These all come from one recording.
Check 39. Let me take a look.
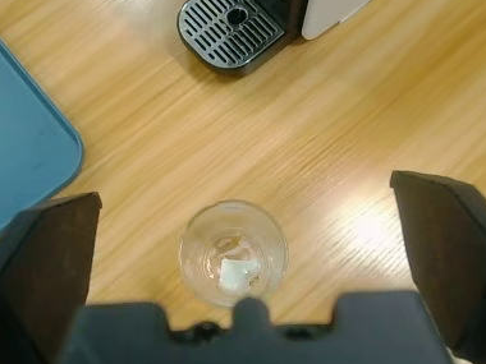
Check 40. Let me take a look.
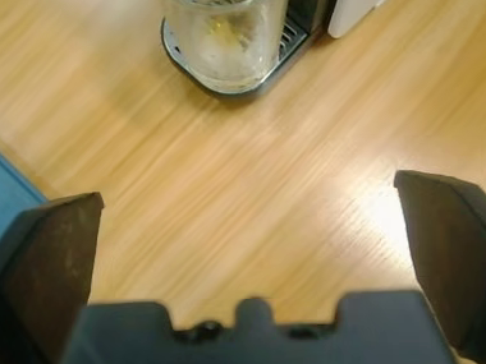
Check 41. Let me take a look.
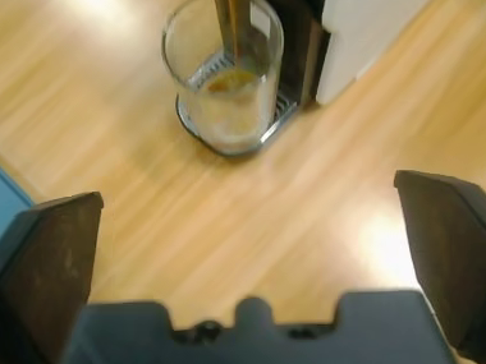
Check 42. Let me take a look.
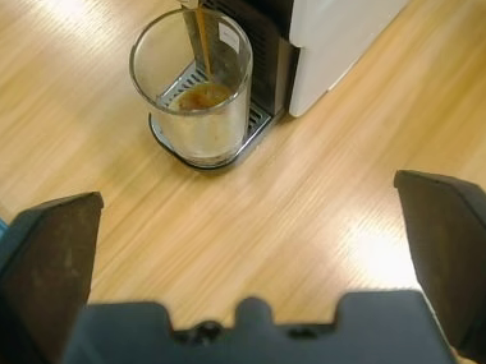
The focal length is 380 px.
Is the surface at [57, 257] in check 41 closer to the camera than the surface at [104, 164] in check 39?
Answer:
yes
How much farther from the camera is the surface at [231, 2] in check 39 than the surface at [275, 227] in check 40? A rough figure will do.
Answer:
4 in
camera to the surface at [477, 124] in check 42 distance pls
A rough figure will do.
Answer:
13 in
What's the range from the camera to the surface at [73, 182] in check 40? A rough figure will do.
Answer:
11 in
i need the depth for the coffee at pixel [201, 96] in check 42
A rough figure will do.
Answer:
12 in
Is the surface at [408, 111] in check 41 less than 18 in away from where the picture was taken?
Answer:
yes
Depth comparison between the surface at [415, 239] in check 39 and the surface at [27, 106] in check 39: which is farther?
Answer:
the surface at [27, 106] in check 39
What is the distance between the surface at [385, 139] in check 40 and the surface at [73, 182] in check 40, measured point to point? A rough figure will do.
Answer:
9 in
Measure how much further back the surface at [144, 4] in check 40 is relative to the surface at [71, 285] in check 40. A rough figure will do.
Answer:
8 in
